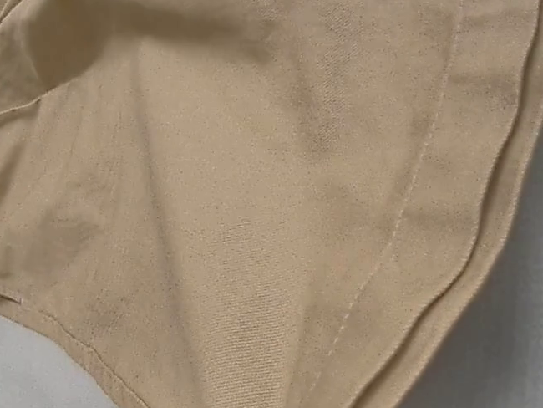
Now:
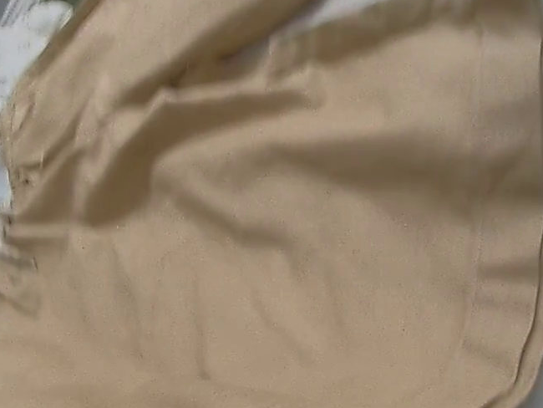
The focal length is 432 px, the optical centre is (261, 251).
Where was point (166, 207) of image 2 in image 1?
[128, 41]
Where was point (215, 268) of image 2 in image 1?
[174, 91]
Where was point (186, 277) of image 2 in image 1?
[142, 111]
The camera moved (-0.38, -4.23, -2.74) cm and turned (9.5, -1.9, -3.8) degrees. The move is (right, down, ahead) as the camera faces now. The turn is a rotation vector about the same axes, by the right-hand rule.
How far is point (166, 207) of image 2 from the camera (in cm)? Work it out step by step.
Match in image 1: (128, 41)
Lens distortion: too large to triangulate
Depth by eye ≈ 22.4 cm
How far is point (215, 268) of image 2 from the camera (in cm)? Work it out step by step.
Match in image 1: (174, 91)
Lens distortion: too large to triangulate
Depth by eye ≈ 18.9 cm
